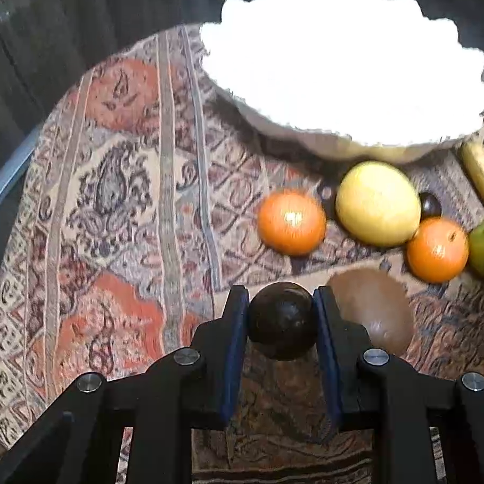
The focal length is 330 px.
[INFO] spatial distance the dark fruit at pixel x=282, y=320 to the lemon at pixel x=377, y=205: 0.126 meters
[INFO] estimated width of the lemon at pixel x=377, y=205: 0.061 meters
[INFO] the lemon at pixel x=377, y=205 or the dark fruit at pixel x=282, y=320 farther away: the lemon
